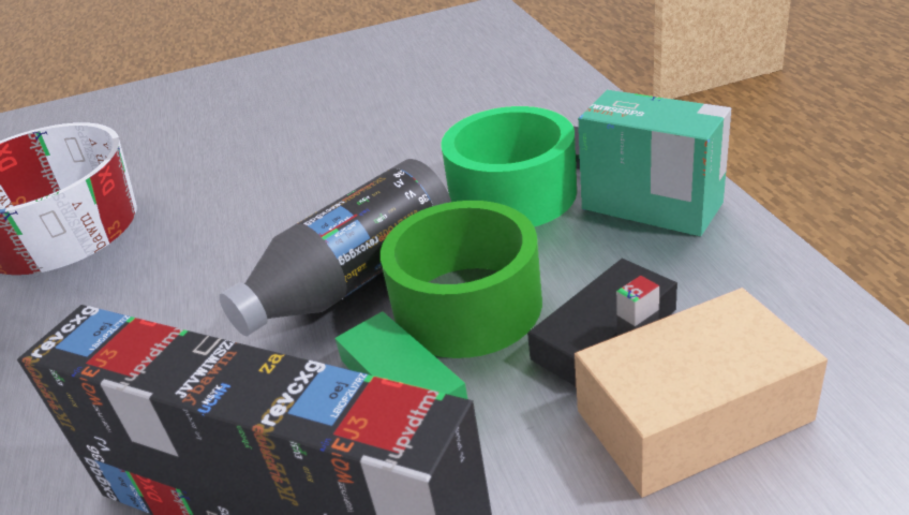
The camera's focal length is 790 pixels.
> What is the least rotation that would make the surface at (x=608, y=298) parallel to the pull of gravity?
90°.
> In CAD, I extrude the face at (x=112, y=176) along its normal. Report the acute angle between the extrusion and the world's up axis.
83°.
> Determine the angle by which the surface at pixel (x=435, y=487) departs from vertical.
0°.
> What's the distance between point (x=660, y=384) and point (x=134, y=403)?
23.1 cm.
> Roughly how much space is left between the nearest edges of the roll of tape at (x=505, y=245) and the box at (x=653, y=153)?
7.8 cm.
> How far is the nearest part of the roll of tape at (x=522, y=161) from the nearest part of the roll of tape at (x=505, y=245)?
3.5 cm.
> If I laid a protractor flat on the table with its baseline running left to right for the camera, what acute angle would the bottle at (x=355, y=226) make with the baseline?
45°.
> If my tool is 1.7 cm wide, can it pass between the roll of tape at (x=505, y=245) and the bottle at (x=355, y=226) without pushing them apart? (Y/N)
N.
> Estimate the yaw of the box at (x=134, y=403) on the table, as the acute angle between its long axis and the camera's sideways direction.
24°.
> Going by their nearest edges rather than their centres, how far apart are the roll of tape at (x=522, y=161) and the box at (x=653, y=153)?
0.9 cm.
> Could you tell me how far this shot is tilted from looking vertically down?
54°.
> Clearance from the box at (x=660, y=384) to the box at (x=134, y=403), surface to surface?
7.1 cm.
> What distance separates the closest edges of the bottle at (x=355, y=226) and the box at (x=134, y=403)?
7.2 cm.
